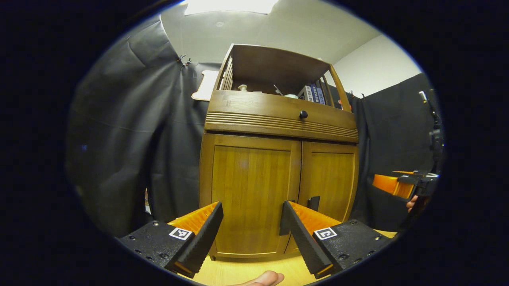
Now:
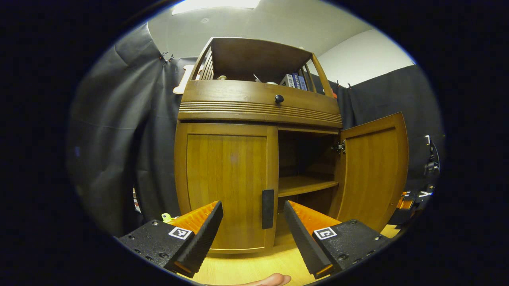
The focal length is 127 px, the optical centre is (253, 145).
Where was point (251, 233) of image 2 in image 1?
[266, 239]
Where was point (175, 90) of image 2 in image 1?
[194, 96]
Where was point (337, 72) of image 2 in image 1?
[351, 81]
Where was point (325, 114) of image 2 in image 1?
[343, 129]
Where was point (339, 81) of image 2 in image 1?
[353, 91]
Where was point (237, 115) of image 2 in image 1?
[264, 129]
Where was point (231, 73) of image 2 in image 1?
[250, 82]
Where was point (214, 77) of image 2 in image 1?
[233, 85]
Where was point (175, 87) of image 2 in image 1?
[194, 93]
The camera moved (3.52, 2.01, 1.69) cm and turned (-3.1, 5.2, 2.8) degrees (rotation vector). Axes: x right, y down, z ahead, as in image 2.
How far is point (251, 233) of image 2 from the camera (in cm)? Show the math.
Match in image 1: (266, 239)
Lens distortion: too large to triangulate
Depth by eye ≈ 27.8 cm
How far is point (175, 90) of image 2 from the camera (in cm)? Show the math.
Match in image 1: (194, 96)
Lens distortion: too large to triangulate
Depth by eye ≈ 64.6 cm
